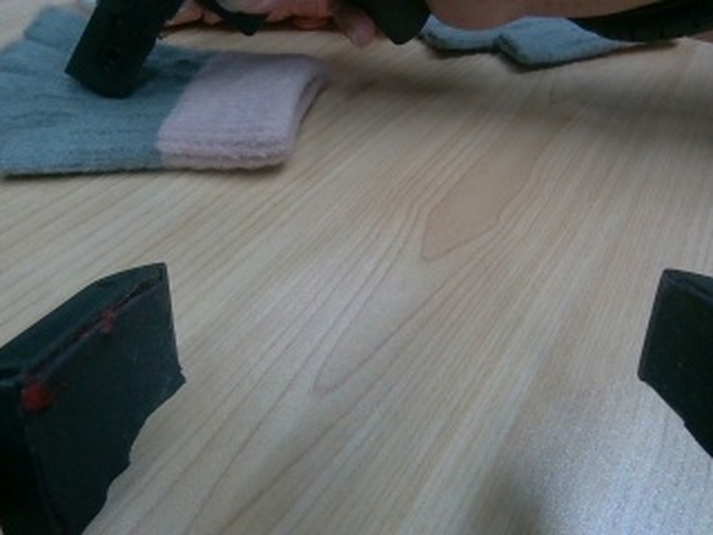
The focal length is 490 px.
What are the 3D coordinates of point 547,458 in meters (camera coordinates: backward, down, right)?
(-0.119, 0.047, 0.047)

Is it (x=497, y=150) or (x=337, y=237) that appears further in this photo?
(x=497, y=150)

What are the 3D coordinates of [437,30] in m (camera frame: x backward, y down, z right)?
(-0.267, -0.132, 0.045)

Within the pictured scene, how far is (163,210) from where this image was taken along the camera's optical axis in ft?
0.59

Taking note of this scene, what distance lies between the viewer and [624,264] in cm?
16.4

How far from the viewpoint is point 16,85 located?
0.720 feet

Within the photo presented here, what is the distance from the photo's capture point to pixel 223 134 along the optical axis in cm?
18.8

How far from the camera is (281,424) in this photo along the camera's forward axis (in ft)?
0.41

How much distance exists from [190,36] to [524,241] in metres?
0.23

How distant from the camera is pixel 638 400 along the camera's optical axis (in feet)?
0.43

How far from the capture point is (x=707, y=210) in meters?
0.18

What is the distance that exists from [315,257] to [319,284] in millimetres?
12

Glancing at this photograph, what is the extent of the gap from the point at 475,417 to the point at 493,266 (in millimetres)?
56

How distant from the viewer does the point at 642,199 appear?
0.19 metres

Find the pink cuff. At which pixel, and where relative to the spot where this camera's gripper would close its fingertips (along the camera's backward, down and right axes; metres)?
(237, 117), offset (-0.079, -0.067, -0.059)

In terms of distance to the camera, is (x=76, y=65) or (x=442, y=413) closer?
(x=442, y=413)

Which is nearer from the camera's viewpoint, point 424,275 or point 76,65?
point 424,275

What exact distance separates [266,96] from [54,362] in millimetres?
165
